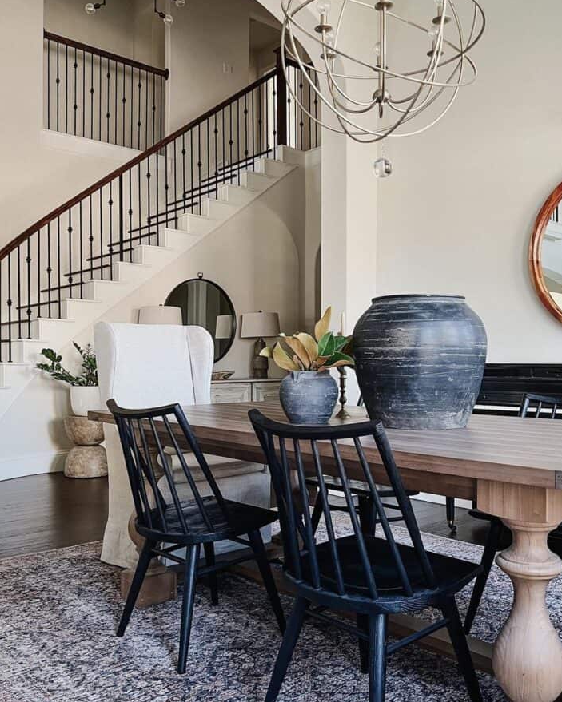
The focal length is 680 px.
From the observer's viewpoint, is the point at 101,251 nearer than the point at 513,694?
No

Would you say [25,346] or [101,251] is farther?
[101,251]

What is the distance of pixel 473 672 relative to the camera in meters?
1.74

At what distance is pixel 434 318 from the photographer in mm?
1912

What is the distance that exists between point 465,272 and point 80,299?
347 cm

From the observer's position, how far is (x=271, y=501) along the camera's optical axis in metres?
3.50

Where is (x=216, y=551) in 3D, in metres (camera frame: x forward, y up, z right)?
(3.19, -0.95, -0.31)

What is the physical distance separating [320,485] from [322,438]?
0.43ft

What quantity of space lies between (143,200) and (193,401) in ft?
15.8

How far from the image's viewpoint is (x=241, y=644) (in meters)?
2.31

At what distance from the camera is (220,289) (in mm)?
7107

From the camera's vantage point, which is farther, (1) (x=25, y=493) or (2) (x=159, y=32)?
(2) (x=159, y=32)

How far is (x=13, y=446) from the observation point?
5.76m

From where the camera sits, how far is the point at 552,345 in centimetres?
409

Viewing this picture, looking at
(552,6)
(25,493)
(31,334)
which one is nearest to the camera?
(552,6)

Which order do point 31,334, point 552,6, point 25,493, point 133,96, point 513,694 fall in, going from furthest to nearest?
point 133,96, point 31,334, point 25,493, point 552,6, point 513,694

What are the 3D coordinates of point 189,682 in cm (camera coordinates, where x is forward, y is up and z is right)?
(203, -100, -28)

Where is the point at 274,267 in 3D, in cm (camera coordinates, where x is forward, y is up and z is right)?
(754, 92, -7)

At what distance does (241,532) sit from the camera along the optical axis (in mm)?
2217

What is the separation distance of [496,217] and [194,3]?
5.76 m

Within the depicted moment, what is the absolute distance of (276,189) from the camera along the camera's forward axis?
7442mm

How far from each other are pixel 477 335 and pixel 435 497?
2.97 m

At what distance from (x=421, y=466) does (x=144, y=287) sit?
541 cm
